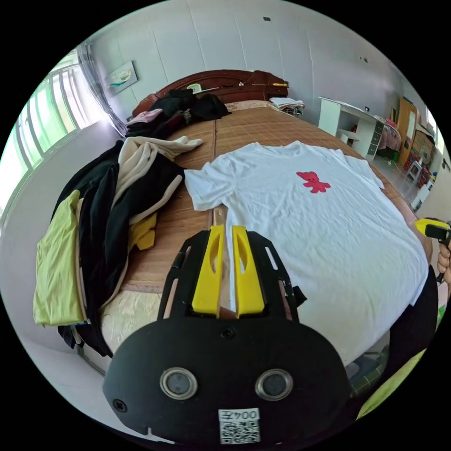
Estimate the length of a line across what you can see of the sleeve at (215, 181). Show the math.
Physical span ≈ 17.0 cm
Endpoints: (188, 191), (235, 175)
Apparent span = √((235 − 188)² + (191 − 175)²) = 50 px
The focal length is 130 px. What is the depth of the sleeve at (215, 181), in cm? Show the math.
Depth = focal length × physical span / apparent span = 130 × 17.0 / 50 = 44.2 cm
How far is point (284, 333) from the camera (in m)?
0.044
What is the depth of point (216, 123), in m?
1.027
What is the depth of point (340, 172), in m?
0.393
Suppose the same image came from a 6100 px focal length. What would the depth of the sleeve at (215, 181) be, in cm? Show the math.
Depth = focal length × physical span / apparent span = 6100 × 17.0 / 50 = 2074.0 cm
